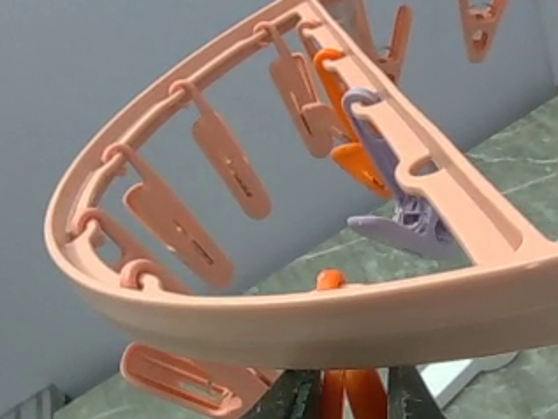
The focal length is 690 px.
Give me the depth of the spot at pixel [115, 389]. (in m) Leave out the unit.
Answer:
0.798
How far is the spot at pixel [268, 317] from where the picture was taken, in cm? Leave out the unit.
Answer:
11.7
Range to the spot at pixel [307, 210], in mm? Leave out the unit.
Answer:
820
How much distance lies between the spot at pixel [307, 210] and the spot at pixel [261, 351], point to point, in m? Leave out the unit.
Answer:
0.699
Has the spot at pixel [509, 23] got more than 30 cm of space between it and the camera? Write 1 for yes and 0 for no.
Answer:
1
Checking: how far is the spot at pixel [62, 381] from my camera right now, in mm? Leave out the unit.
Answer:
850
